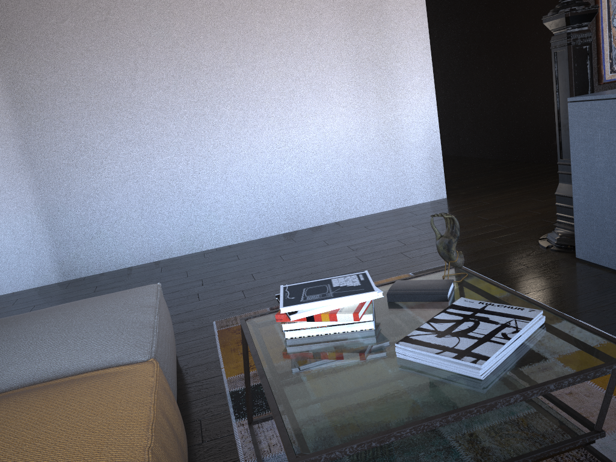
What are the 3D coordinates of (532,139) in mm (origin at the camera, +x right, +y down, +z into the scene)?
(2489, -1051, 5925)

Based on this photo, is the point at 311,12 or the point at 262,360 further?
the point at 311,12

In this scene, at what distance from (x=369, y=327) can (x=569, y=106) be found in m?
1.86

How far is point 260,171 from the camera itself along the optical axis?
4.46 metres

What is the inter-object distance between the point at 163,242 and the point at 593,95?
3229mm

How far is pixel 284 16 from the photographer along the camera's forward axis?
428 centimetres

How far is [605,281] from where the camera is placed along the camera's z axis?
2488 mm

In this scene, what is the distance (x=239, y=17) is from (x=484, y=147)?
12.9 ft

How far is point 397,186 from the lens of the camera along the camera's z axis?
15.7 feet

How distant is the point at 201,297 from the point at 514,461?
94.6 inches

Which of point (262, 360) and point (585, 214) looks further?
point (585, 214)

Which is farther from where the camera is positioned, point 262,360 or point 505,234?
point 505,234

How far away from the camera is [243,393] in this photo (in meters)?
2.02

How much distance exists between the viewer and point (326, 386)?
118 centimetres

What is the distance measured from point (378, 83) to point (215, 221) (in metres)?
1.81

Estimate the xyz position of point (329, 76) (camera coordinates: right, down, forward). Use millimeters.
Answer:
(178, -1317, 4454)

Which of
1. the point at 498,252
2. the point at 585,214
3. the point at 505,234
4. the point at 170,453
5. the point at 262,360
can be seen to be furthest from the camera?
the point at 505,234

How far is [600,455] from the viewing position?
4.44 feet

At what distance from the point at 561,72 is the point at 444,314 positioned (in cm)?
213

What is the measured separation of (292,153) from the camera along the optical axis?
4.50 meters

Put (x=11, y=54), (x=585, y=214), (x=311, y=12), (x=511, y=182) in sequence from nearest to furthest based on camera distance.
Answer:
(x=585, y=214), (x=11, y=54), (x=311, y=12), (x=511, y=182)

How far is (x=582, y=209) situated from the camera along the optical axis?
269 centimetres

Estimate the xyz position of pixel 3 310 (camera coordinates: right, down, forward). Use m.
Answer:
(-2.12, 0.53, 3.71)
